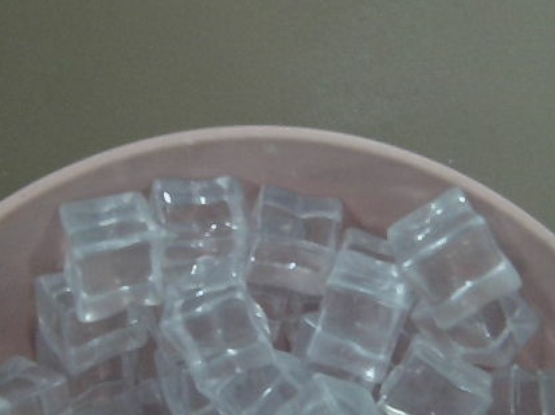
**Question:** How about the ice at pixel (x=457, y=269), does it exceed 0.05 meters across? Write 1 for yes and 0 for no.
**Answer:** 0

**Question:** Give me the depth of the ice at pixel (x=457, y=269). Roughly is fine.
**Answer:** 18 centimeters

